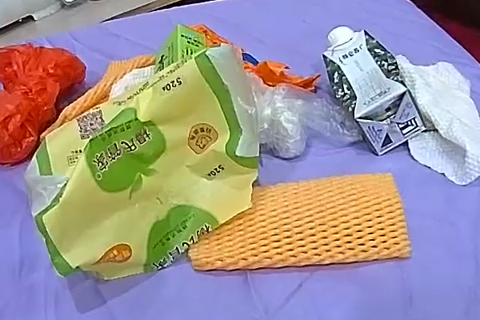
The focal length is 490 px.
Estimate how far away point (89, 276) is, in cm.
30.2
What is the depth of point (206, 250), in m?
0.299
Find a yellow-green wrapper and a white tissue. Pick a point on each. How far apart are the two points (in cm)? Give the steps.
Yellow-green wrapper: at (150, 170), depth ~ 29.1 cm
White tissue: at (446, 122), depth ~ 36.7 cm
Difference across the image ~ 21.2 cm
Depth difference = 36.7 - 29.1 = 7.6 cm
Total distance = sqrt(difference across the image**2 + depth difference**2) = sqrt(21.2**2 + 7.6**2) = 22.5 cm
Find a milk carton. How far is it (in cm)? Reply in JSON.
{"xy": [370, 102], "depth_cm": 36.0}
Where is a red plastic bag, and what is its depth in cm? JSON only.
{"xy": [26, 98], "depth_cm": 39.8}
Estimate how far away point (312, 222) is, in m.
0.301
